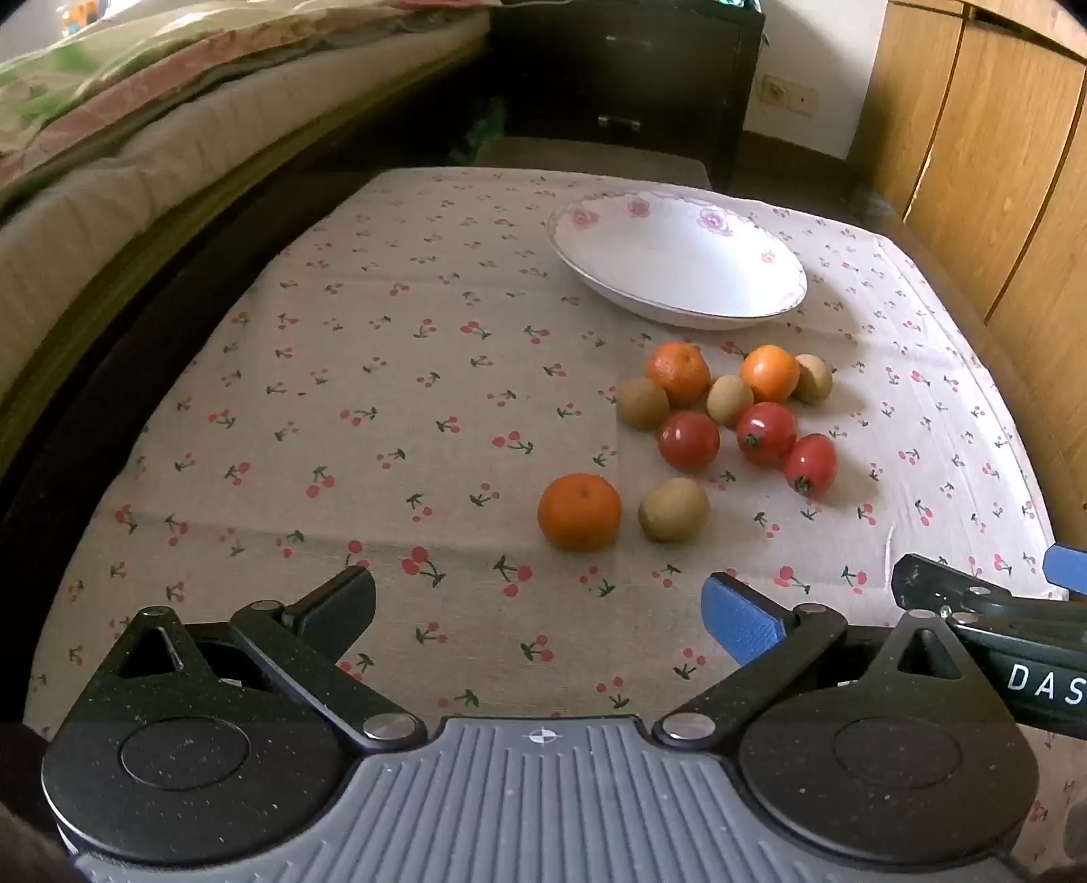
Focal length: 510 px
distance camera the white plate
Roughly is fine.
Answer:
~14 inches.
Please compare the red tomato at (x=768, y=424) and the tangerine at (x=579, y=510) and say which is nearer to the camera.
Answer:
The tangerine.
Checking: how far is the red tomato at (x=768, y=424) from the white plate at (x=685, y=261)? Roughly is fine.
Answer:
~7 inches.
